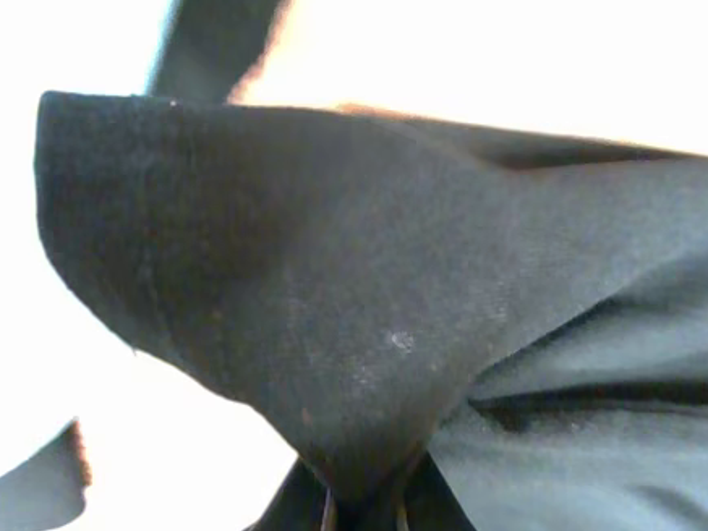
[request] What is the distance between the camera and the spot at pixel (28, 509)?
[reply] 18.1 cm
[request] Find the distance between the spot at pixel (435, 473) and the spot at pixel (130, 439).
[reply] 15.1 cm
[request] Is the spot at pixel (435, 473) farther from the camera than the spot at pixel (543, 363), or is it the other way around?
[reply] The spot at pixel (543, 363)
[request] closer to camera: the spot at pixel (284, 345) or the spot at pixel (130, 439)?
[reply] The spot at pixel (284, 345)
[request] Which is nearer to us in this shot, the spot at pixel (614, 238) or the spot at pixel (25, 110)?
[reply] The spot at pixel (25, 110)
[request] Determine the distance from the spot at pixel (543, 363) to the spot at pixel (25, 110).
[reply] 16.6 cm
